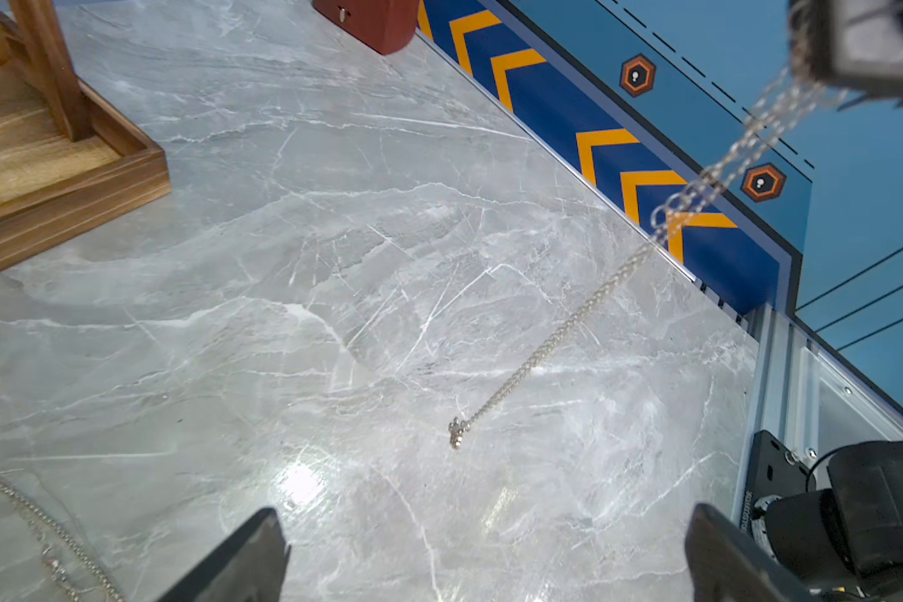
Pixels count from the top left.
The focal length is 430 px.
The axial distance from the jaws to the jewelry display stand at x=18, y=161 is 22.4 centimetres.
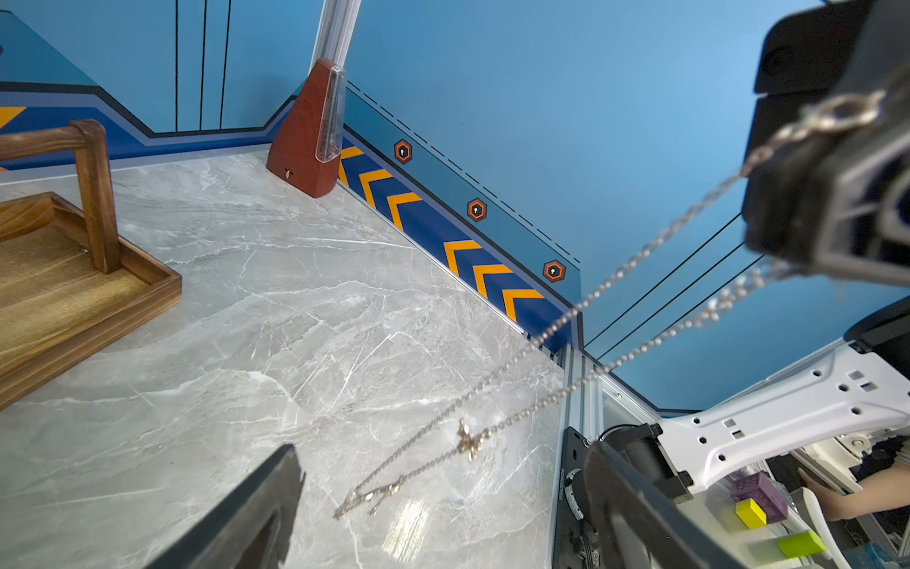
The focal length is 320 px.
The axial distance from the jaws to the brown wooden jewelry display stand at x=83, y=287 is 21.2 centimetres.
